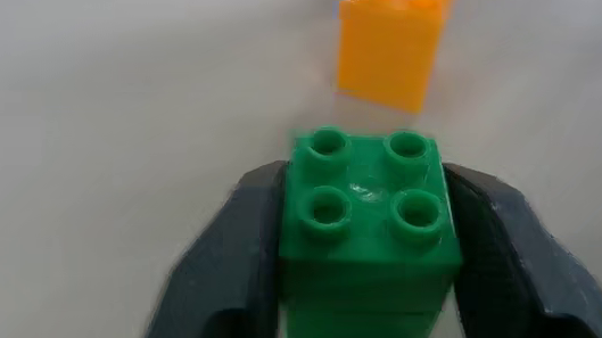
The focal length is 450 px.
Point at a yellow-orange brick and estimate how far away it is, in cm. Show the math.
Position in the image: (394, 5)
Opposite edges: (340, 10), (439, 39)
Apparent size = sqrt((439 - 340)^2 + (39 - 10)^2) = 103 px
True size ≈ 3.0 cm
Depth = focal length * true size / apparent size = 450 * 3.0 / 103 = 13.1 cm
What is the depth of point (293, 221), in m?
0.083
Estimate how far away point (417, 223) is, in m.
0.084
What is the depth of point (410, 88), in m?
0.144
